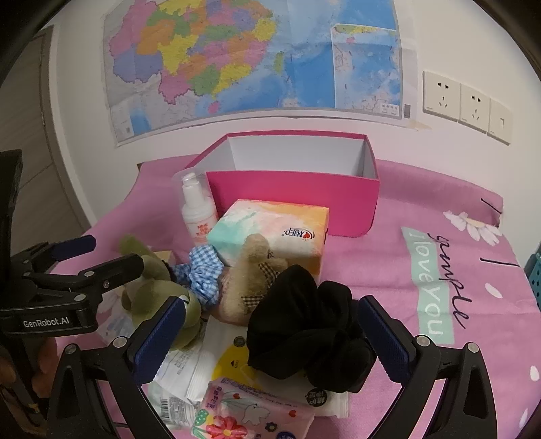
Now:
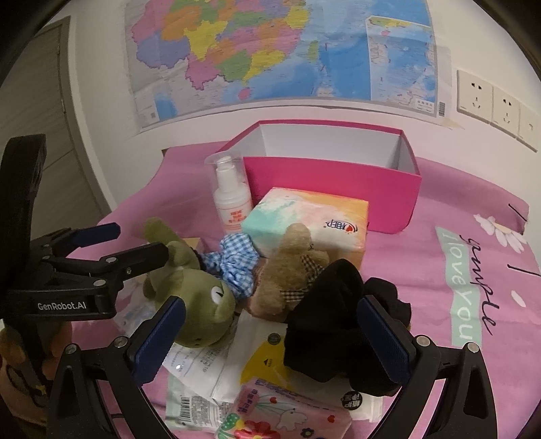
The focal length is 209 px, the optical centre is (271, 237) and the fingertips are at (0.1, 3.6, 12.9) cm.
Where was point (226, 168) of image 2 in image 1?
[191, 184]
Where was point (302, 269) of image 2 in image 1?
[262, 276]
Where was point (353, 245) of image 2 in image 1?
[310, 251]
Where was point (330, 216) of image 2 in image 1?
[289, 225]
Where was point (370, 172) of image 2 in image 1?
[330, 179]
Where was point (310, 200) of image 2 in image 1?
[271, 210]
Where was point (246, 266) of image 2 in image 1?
[211, 275]
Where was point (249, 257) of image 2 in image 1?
[214, 267]
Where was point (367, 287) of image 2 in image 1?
[321, 291]
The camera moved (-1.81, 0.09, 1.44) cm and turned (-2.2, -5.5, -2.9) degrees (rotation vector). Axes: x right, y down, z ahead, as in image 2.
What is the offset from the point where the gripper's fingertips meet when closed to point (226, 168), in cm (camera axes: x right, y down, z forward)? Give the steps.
Same point in image 1: (191, 184)
Lens distortion: too large to triangulate
Depth by eye ≈ 21.1 cm
Right of the camera ≈ -4.9 cm
Down from the camera ≈ -7.5 cm
Offset = (right, down, depth) - fingertips = (-4.9, -7.5, 21.1) - (0.1, 3.6, 12.9) = (-5.0, -11.1, 8.2) cm
Is that point where the fingertips would close? no
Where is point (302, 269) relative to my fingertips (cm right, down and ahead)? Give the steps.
Same point in image 1: (262, 276)
Lens distortion: small
Without the rotation = (262, 276) rotated by (2.2, 5.5, 2.9) degrees = (280, 268)
Shift in x = 280 - 302 = -22 px
Pixels from centre = 280 - 271 = 9 px
Depth = (focal length * move right - pixels from centre * move ahead) / shift = (209 * (-1.81) - 9 * 1.44) / (-22) = (-378.29 - 12.96) / (-22) = -391.25 / (-22) = 17.8 cm
Right of the camera = (x - centre x) * depth / focal length = (302 - 271) * 17.8 / 209 = 2.6 cm
Down from the camera = (y - centre y) * depth / focal length = (269 - 237) * 17.8 / 209 = 2.7 cm
Offset = (right, down, depth) - fingertips = (2.6, 2.7, 17.8) - (0.1, 3.6, 12.9) = (2.5, -0.9, 4.9) cm
Is that point where the fingertips would close? no
